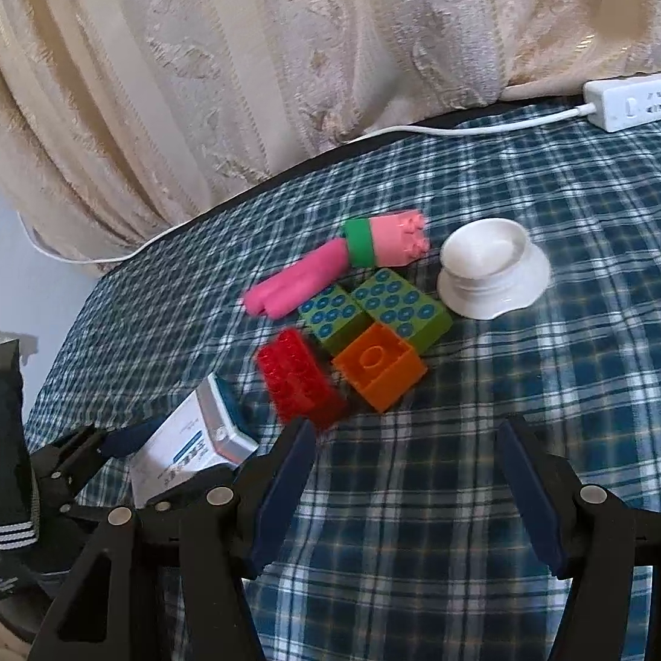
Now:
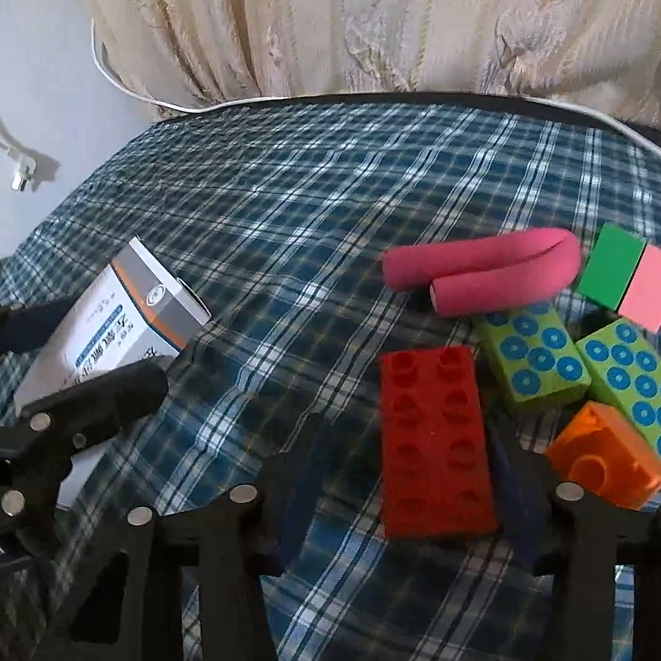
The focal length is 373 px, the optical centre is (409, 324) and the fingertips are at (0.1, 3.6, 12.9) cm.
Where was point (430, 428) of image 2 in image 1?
[288, 377]
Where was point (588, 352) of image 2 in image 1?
[357, 297]
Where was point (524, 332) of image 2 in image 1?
[322, 306]
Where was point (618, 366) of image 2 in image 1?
[373, 297]
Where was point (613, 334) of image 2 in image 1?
[374, 280]
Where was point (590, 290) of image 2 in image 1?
[358, 263]
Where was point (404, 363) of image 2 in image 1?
[265, 351]
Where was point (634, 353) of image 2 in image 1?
[386, 285]
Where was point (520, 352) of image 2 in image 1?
[321, 317]
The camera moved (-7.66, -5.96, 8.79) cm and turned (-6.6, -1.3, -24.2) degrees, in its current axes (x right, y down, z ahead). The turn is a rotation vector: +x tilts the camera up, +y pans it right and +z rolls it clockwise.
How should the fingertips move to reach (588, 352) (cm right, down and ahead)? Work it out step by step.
In image 1: (357, 297)
Lens distortion: too large to triangulate
Depth by eye ≈ 12.4 cm
Right of the camera ≈ 6.5 cm
Down from the camera ≈ 1.0 cm
From the fingertips = (right, down, depth) − fingertips = (6.5, 1.0, 12.4) − (0.1, 3.6, 12.9) = (6.4, -2.6, -0.5) cm
Between the fingers? no
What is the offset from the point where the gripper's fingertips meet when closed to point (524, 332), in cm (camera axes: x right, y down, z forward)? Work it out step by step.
In image 1: (322, 306)
Lens distortion: small
Corrected for the turn = (322, 306) rotated by (6.6, 1.3, 24.2) degrees = (353, 231)
Parallax in x = 353 − 524 = -171 px
Pixels from centre = 353 − 409 = -56 px
Depth = (focal length × move right − pixels from centre × move ahead) ÷ parallax = (373 × (-7.66) − (-56) × 8.79) ÷ (-171) = (-2857.18 − (-492.24)) ÷ (-171) = -2364.94 ÷ (-171) = 13.8 cm
Right of the camera = (x − centre x) × depth ÷ focal length = (524 − 409) × 13.8 ÷ 373 = 4.3 cm
Down from the camera = (y − centre y) × depth ÷ focal length = (332 − 324) × 13.8 ÷ 373 = 0.3 cm
From the fingertips = (right, down, depth) − fingertips = (4.3, 0.3, 13.8) − (0.1, 3.6, 12.9) = (4.2, -3.3, 0.9) cm
Between the fingers? no
